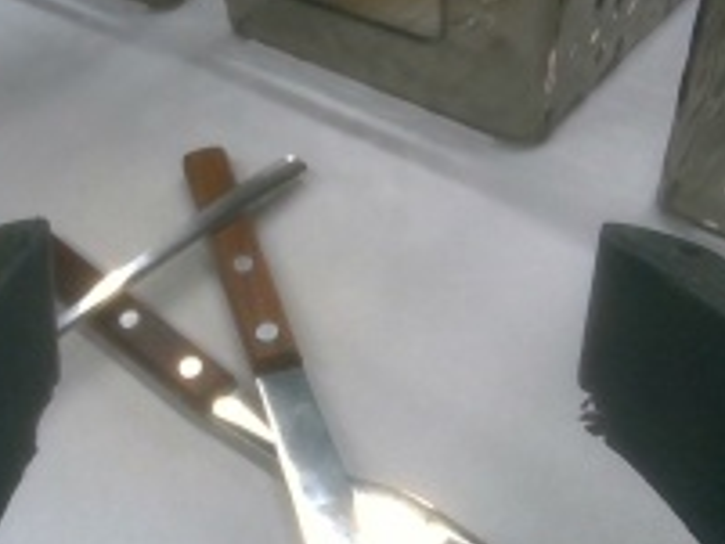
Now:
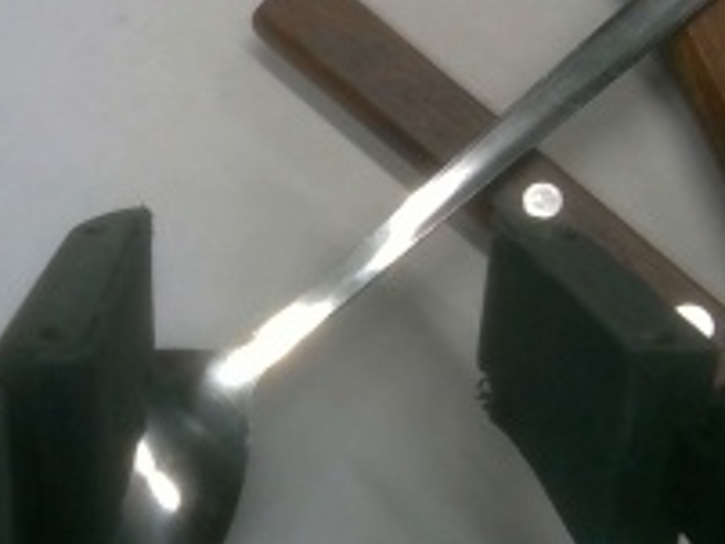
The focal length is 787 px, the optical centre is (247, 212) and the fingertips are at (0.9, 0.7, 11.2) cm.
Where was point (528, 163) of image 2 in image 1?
[126, 304]
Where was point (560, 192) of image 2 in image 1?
[138, 316]
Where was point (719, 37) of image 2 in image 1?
[227, 238]
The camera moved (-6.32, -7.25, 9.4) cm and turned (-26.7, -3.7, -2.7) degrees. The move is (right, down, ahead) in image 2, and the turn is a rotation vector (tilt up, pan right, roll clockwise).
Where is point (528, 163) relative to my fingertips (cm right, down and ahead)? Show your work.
Match in image 1: (126, 304)
Lens distortion: small
Without the rotation = (126, 304) rotated by (26.7, 3.7, 2.7) degrees = (178, -79)
Shift in x = 178 - 528 = -350 px
Pixels from centre = 178 - 247 = -69 px
Depth = (focal length * move right - pixels from centre * move ahead) / shift = (787 * (-6.32) - (-69) * 9.4) / (-350) = (-4973.84 - (-648.6)) / (-350) = -4325.24 / (-350) = 12.4 cm
Right of the camera = (x - centre x) * depth / focal length = (528 - 247) * 12.4 / 787 = 4.4 cm
Down from the camera = (y - centre y) * depth / focal length = (163 - 212) * 12.4 / 787 = -0.8 cm
Offset = (right, down, depth) - fingertips = (4.4, -0.8, 12.4) - (0.9, 0.7, 11.2) = (3.5, -1.5, 1.2) cm
Is that point where the fingertips would close? maybe
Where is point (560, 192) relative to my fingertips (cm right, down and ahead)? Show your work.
Match in image 1: (138, 316)
Lens distortion: small
Without the rotation = (138, 316) rotated by (26.7, 3.7, 2.7) degrees = (190, -65)
Shift in x = 190 - 560 = -370 px
Pixels from centre = 190 - 247 = -57 px
Depth = (focal length * move right - pixels from centre * move ahead) / shift = (787 * (-6.32) - (-57) * 9.4) / (-370) = (-4973.84 - (-535.8)) / (-370) = -4438.04 / (-370) = 12.0 cm
Right of the camera = (x - centre x) * depth / focal length = (560 - 247) * 12.0 / 787 = 4.8 cm
Down from the camera = (y - centre y) * depth / focal length = (192 - 212) * 12.0 / 787 = -0.3 cm
Offset = (right, down, depth) - fingertips = (4.8, -0.3, 12.0) - (0.9, 0.7, 11.2) = (3.9, -1.0, 0.8) cm
Is that point where the fingertips would close? maybe
